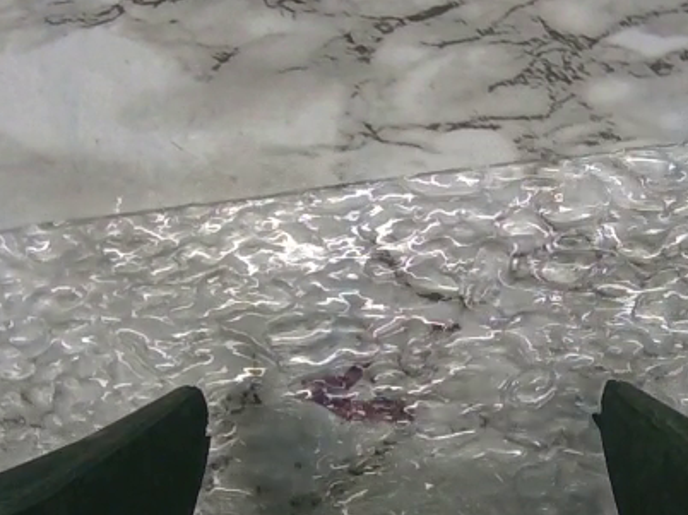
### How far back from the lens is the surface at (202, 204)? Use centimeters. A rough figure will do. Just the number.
17

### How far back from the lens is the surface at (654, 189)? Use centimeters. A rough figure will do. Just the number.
15

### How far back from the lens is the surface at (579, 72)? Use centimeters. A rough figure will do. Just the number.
15

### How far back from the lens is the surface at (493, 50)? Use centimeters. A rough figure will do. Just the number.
16

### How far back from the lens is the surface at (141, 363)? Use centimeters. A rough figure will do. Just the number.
17

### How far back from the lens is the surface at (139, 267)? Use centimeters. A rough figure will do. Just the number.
18

